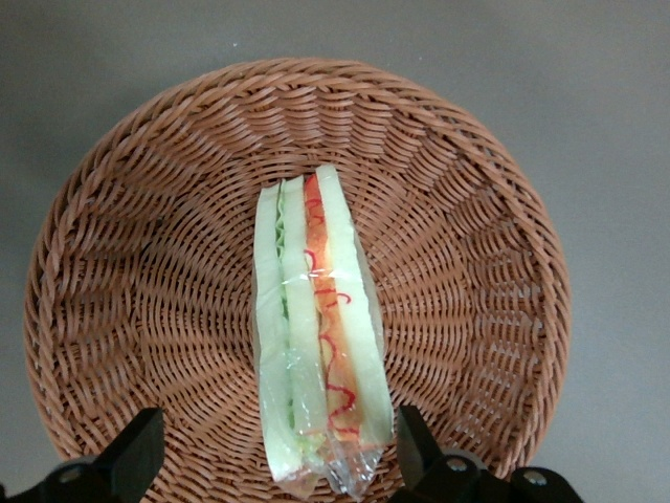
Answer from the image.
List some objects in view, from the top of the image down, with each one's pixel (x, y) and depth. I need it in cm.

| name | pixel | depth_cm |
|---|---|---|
| brown wicker basket | [138, 290] | 25.1 |
| wrapped sandwich | [326, 402] | 15.4 |

